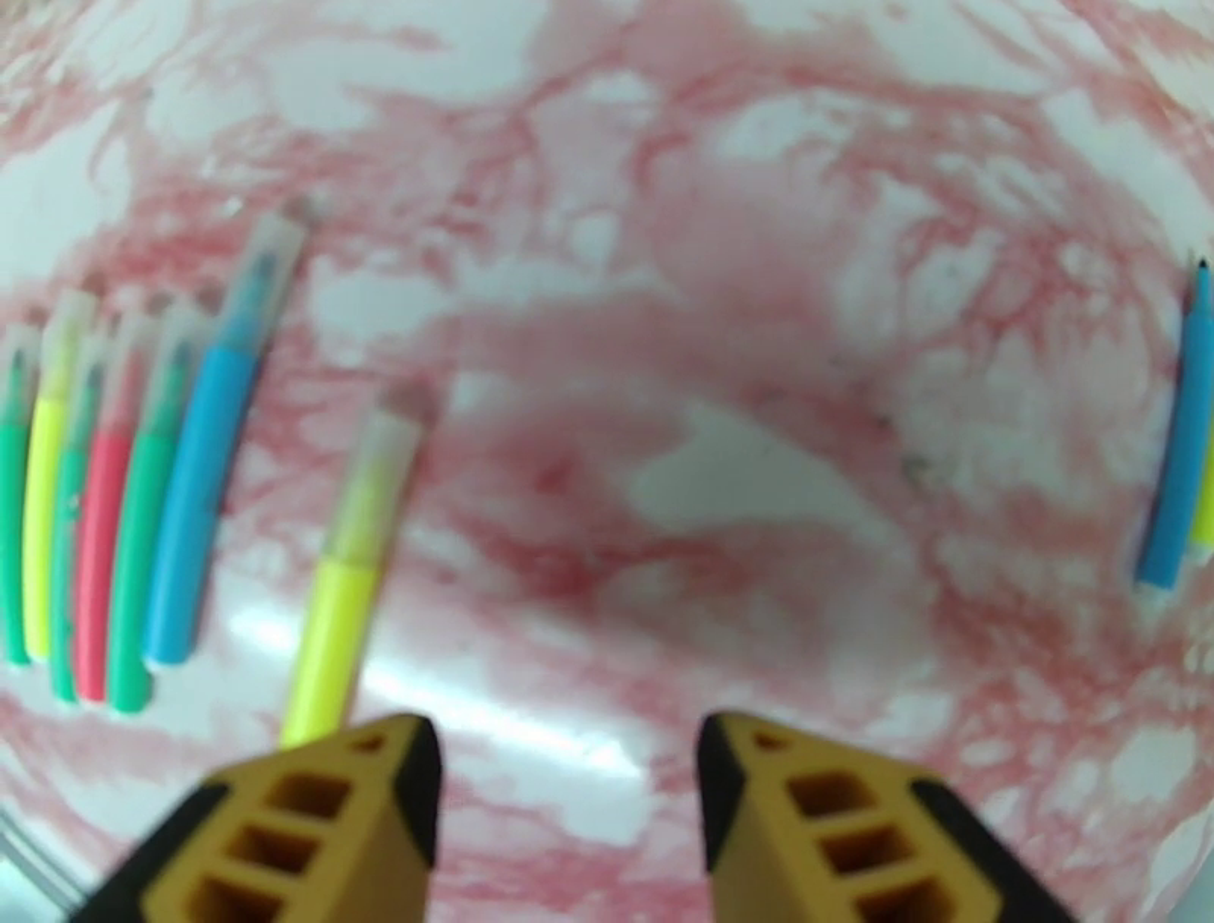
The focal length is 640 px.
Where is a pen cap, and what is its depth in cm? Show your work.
Pixel: (393, 433)
Edge pixels: (350, 564), (405, 389)
Span in pixels = √((405 − 350)² + (564 − 389)²) = 183 px
Physical span ≈ 4.5 cm
Depth = focal length × physical span ÷ span in pixels = 640 × 4.5 ÷ 183 = 15.7 cm
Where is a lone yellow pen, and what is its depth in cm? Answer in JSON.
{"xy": [358, 579], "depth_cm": 14.3}
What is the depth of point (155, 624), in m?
0.142
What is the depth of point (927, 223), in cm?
13.7
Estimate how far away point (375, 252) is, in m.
0.149
